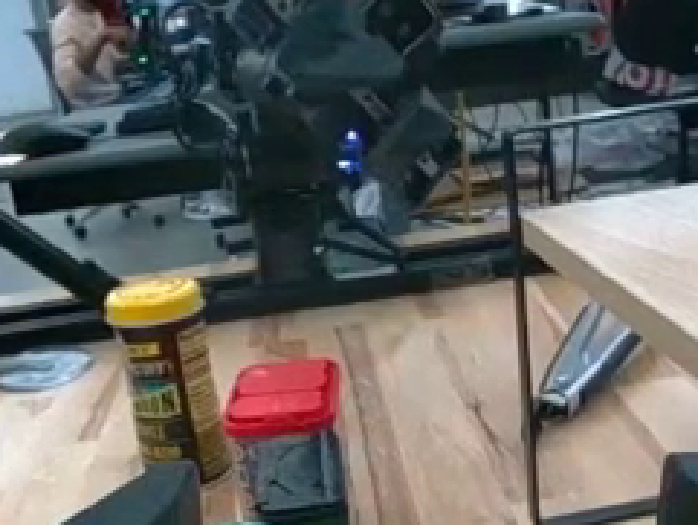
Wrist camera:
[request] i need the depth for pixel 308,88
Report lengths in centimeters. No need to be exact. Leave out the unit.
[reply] 56
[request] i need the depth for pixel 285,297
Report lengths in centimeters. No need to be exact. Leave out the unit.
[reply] 75
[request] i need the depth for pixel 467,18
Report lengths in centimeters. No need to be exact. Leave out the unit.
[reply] 113
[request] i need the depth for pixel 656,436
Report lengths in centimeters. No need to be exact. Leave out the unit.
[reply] 48
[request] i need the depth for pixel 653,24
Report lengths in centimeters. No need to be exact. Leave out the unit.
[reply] 266
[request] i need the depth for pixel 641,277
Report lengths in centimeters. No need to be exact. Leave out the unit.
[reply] 29
